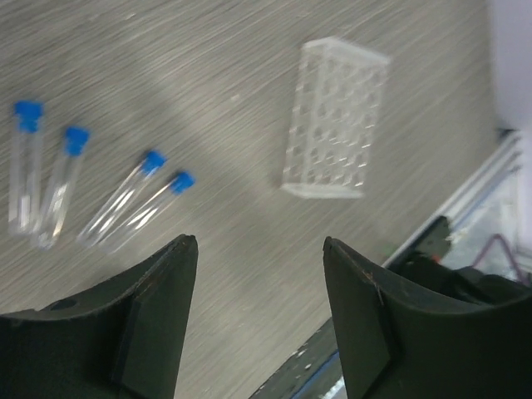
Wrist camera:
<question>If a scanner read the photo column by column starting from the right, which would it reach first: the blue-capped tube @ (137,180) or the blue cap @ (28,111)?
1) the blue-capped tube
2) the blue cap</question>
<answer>1</answer>
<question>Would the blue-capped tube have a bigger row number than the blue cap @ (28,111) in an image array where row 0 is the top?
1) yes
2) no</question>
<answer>1</answer>
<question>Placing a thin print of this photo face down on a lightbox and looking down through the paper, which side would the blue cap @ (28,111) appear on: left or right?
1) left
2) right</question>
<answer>2</answer>
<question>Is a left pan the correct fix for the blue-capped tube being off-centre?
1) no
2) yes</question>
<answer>2</answer>
